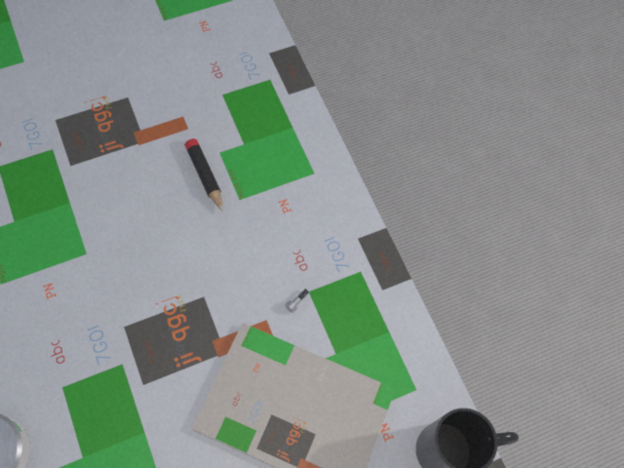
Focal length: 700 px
The marker at [204, 172] is at a depth of 92.4 centimeters.
Between pixel [547, 289] and the book at [292, 406], the more distant from the lens is pixel [547, 289].
Looking through the camera, the mug at [460, 441] is about 82.3 centimeters away.
Pixel [218, 321] is at a depth of 86.7 centimeters.
Straight-line distance, pixel [547, 289] to the marker at [204, 172]: 98.0 centimeters.
Pixel [523, 106] is more remote from the camera than pixel [495, 446] by 106.6 centimeters.
